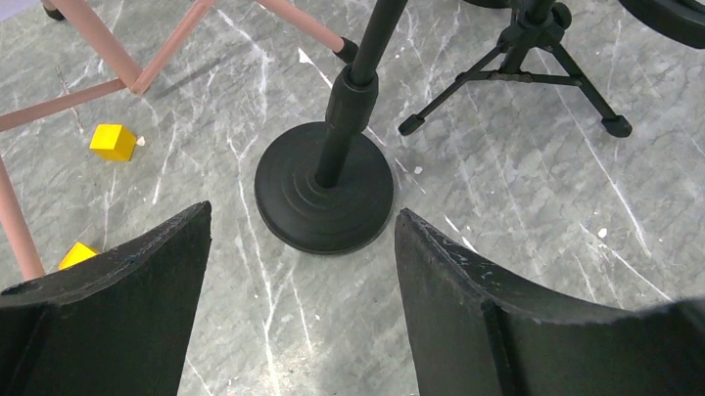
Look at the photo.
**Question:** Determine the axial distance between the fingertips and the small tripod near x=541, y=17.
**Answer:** The small tripod near x=541, y=17 is 17.9 centimeters ahead.

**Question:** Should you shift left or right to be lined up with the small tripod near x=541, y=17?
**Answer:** The small tripod near x=541, y=17? right.

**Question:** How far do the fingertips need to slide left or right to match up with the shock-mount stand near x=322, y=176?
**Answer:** It comes to 0.7 centimeters to the right.

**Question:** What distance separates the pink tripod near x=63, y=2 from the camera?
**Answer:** 29.2 centimeters or so.

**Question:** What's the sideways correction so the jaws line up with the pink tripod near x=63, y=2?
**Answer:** 17.5 centimeters to the left, roughly.

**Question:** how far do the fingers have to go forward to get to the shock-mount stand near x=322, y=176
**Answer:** Around 11.3 centimeters to go.

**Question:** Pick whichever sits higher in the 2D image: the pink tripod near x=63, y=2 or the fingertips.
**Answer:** In the 2D image, the pink tripod near x=63, y=2 appears higher than the fingertips.

